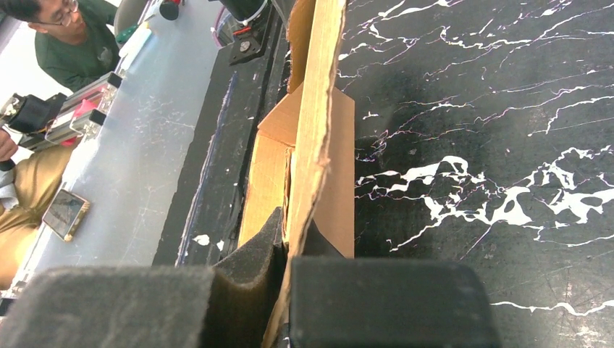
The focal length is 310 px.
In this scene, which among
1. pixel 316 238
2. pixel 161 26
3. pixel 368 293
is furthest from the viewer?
pixel 161 26

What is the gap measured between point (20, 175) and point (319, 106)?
46.90 inches

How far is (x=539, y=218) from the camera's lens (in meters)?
0.202

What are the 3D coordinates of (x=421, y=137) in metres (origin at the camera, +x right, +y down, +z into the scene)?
(0.098, -0.034, 0.270)

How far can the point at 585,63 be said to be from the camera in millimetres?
223

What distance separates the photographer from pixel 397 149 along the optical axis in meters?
0.279

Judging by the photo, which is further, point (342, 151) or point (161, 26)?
point (161, 26)

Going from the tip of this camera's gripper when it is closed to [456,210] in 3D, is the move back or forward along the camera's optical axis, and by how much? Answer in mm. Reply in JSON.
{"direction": "forward", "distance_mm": 82}

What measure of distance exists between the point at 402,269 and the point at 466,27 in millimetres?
328

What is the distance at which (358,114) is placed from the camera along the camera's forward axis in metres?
0.320

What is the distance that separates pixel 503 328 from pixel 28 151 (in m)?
1.270

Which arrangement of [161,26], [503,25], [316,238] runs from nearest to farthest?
[316,238], [503,25], [161,26]

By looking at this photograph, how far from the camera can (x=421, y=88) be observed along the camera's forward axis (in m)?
0.291

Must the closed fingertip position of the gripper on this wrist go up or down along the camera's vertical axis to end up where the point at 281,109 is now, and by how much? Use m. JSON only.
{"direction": "up", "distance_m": 0.079}

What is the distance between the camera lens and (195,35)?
0.635 m

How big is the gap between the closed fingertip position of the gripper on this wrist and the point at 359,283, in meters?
0.118

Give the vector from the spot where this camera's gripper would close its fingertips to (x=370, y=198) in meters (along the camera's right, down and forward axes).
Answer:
(0.063, 0.001, 0.125)

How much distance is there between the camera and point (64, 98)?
0.922m

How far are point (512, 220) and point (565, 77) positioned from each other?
11.5cm

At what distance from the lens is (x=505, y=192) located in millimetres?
219

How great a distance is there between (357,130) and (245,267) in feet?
0.829

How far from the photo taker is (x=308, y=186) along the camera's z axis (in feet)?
0.323

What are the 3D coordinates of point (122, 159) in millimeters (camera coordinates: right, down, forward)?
(-346, -32, 583)

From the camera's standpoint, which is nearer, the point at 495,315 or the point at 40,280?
the point at 40,280

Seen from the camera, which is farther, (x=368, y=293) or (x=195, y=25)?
(x=195, y=25)

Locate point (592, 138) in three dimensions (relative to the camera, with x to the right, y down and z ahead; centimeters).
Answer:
(18.6, -2.5, 20.3)

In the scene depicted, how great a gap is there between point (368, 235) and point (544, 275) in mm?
119
